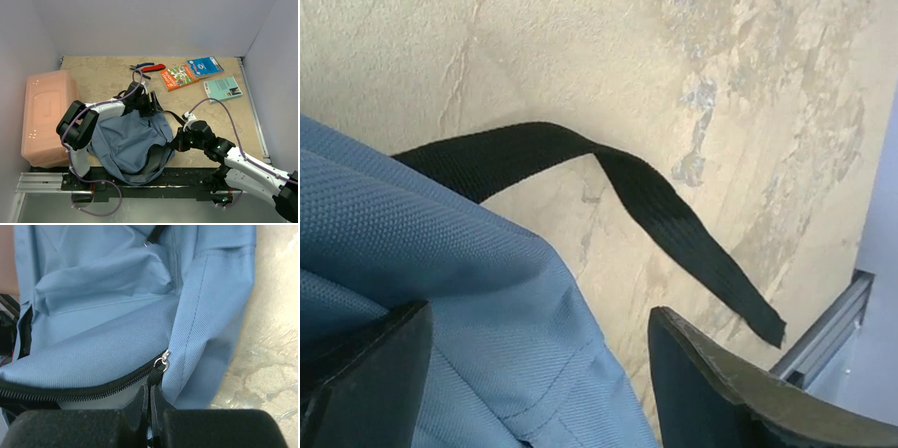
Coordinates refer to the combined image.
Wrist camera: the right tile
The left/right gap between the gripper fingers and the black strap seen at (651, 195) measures 5 cm to the right.
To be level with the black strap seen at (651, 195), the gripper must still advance 11 cm.
